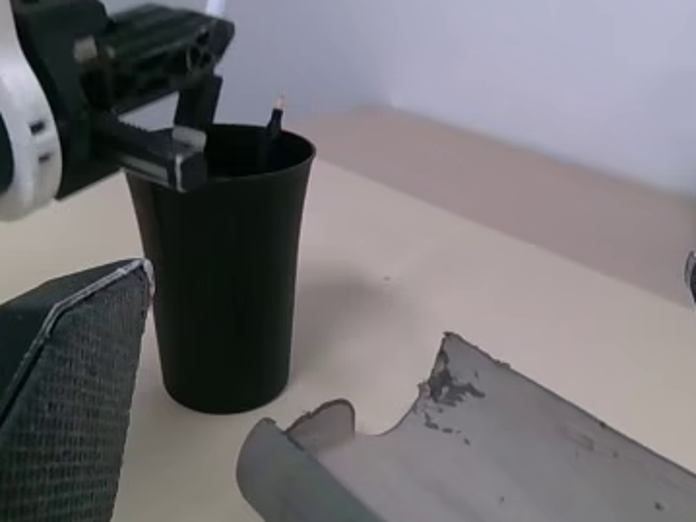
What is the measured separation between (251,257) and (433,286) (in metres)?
0.188

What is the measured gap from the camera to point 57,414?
7.1cm

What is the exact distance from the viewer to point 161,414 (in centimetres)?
35.2

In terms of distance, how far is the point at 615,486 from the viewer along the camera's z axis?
0.313 meters

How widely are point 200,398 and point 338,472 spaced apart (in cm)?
7.2

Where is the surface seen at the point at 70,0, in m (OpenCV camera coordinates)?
(-0.082, -0.077, 0.224)

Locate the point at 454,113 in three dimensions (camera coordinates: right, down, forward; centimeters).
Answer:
(10.9, -15.0, 77.7)

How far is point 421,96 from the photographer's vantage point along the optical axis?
0.801 metres

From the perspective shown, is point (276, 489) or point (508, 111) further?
point (508, 111)

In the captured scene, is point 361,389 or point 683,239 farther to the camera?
point 683,239

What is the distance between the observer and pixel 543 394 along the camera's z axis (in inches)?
14.32

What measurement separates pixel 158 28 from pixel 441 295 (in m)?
0.260

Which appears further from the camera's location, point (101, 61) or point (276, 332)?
point (276, 332)

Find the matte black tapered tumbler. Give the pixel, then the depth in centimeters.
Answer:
(223, 262), 30.9 centimeters

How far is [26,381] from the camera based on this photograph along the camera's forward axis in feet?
0.217

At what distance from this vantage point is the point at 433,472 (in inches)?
12.64

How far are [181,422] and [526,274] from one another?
0.252 m

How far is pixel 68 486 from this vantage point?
0.240ft
